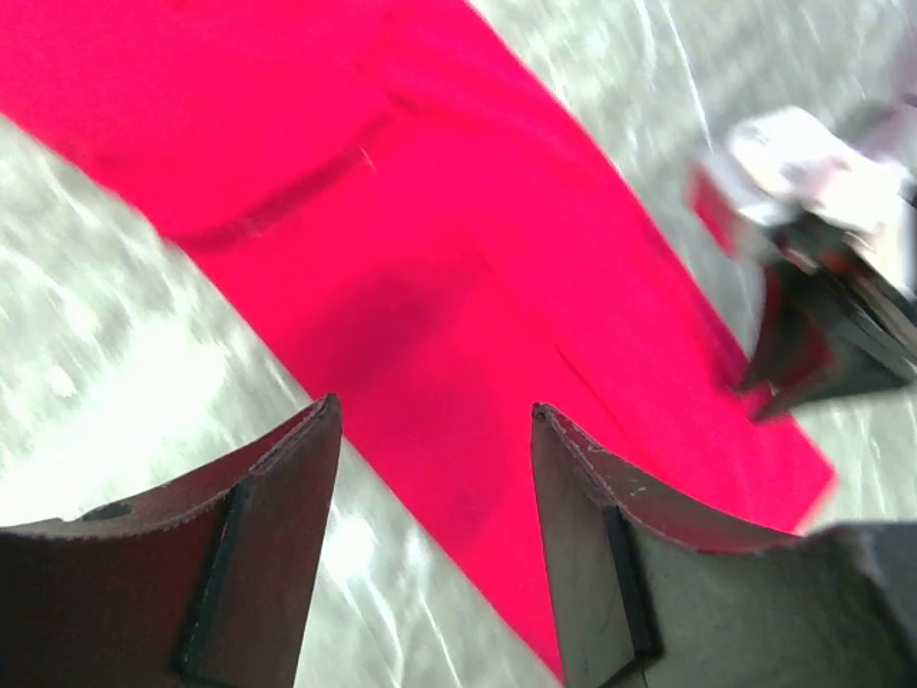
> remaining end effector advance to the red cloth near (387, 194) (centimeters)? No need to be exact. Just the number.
16
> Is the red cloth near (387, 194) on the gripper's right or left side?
left
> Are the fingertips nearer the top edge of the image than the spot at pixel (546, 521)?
yes
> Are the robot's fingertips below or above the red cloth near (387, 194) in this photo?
below
